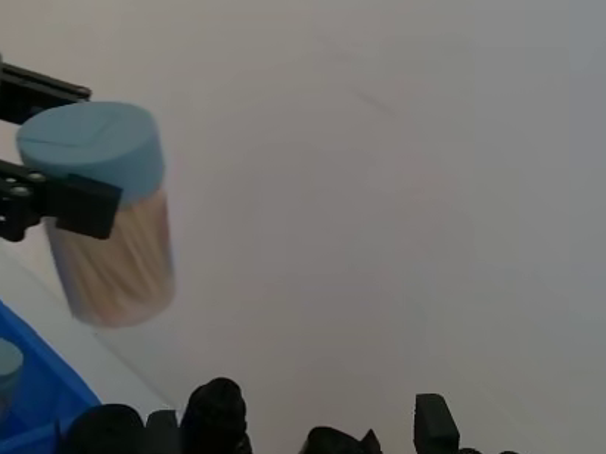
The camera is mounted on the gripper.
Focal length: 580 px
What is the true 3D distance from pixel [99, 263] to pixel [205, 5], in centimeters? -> 38.4
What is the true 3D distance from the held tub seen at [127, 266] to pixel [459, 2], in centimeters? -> 31.2
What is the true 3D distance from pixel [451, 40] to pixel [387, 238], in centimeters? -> 15.0
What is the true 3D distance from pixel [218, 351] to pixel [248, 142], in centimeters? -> 19.7
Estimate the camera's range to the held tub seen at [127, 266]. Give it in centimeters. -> 21.7
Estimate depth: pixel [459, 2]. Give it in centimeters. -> 41.0
